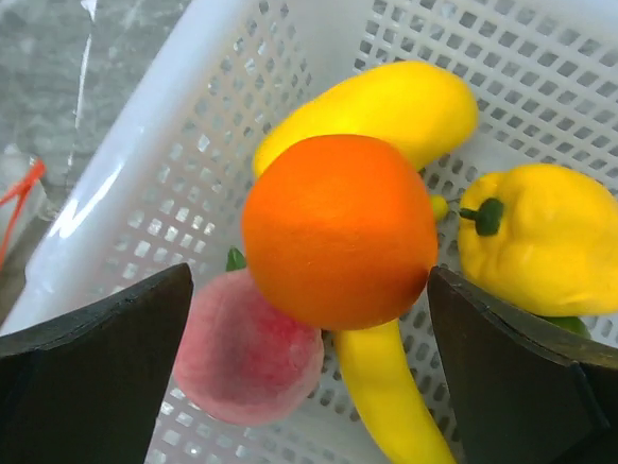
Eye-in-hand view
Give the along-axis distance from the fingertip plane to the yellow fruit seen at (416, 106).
roughly 9.1 cm

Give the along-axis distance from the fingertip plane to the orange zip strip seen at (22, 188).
roughly 9.5 cm

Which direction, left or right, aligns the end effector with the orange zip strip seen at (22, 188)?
left

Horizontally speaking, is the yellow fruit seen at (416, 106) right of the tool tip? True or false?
true

